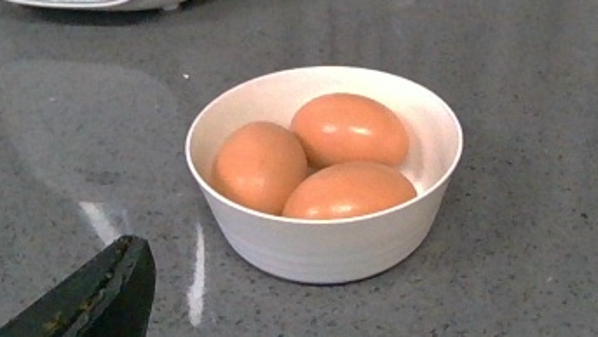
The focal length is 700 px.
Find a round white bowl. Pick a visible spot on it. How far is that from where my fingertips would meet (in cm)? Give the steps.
Where the fingertips would meet: at (420, 255), depth ≈ 10.0 cm
Round white bowl: at (292, 248), depth ≈ 26.9 cm
Ahead = object depth − fingertip depth = 26.9 − 10.0 = 16.9 cm
Right of the fingertips ≈ -3.6 cm
Down from the fingertips ≈ 3.5 cm
Total distance = √(ahead² + right² + down²) = √(16.9² + (-3.6)² + 3.5²) = 17.6 cm
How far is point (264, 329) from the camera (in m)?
0.271
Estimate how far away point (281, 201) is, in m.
0.292
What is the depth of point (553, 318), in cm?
27.5
